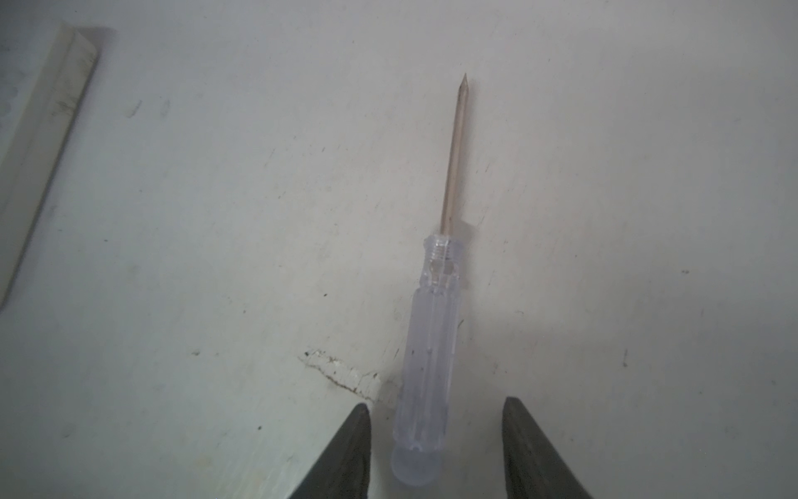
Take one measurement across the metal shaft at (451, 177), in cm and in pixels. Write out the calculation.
Physical span ≈ 7.6 cm
Opposite edges: (445, 235), (464, 74)
Span in pixels = √((464 − 445)² + (235 − 74)²) = 162 px
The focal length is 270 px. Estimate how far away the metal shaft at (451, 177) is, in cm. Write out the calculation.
Depth = focal length × physical span / span in pixels = 270 × 7.6 / 162 = 12.7 cm
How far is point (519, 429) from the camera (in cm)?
7.4
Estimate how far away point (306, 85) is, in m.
0.138
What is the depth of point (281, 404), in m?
0.101
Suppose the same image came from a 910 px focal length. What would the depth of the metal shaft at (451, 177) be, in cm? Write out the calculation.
Depth = focal length × physical span / span in pixels = 910 × 7.6 / 162 = 42.7 cm
